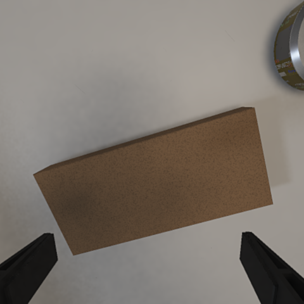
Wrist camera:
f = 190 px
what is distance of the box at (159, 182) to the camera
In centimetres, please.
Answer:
Approx. 20 centimetres.
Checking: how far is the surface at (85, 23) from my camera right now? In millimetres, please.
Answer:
Approx. 196 millimetres.
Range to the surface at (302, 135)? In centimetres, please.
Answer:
Approx. 20 centimetres.
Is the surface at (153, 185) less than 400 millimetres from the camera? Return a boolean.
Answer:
True
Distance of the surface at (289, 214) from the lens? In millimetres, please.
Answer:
Approx. 228 millimetres.
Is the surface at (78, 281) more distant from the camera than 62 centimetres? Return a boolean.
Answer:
False
